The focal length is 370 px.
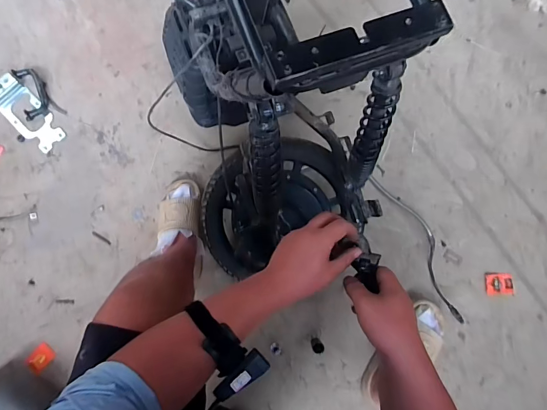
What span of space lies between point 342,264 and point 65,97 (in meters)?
0.969

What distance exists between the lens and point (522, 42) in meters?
1.106

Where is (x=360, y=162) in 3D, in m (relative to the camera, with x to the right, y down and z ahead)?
(0.156, -0.077, 0.676)

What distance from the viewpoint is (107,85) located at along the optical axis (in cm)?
105.3

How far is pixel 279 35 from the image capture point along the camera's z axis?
0.802 m

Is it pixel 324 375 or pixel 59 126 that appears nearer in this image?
pixel 324 375

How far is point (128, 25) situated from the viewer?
108.8 centimetres

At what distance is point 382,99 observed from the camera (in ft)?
1.836

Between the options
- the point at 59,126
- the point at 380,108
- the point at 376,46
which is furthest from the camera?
the point at 59,126

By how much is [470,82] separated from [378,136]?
632mm

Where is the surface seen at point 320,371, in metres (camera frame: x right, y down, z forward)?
(0.115, 0.418, 0.930)

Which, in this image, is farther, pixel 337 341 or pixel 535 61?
pixel 535 61

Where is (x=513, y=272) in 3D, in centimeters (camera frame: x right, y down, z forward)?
(62.1, 17.5, 99.6)

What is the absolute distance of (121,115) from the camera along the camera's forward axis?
1.037 metres

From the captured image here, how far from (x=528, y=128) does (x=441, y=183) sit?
0.297 metres

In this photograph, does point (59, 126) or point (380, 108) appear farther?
point (59, 126)

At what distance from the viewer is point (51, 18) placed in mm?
1088

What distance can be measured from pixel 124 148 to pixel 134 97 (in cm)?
15.6

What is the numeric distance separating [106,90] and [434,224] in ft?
3.271

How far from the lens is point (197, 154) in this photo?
1.019m

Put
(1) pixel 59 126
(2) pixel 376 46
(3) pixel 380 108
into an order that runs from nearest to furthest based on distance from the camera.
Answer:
(2) pixel 376 46 → (3) pixel 380 108 → (1) pixel 59 126

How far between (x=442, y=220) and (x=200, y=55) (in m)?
0.740

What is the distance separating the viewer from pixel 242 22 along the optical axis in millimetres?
401
